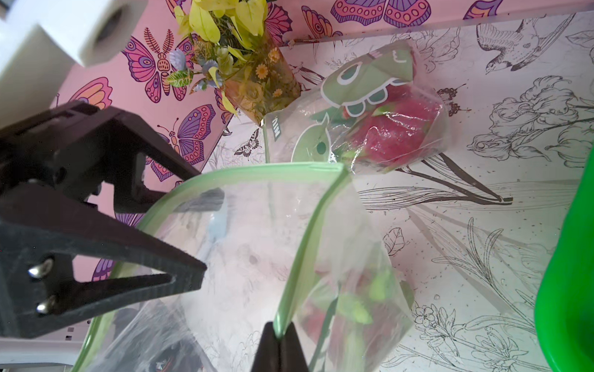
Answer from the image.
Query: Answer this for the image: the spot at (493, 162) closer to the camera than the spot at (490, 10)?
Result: yes
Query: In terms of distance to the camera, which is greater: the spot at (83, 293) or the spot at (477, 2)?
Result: the spot at (477, 2)
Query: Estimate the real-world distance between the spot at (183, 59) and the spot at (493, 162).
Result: 52.4 centimetres
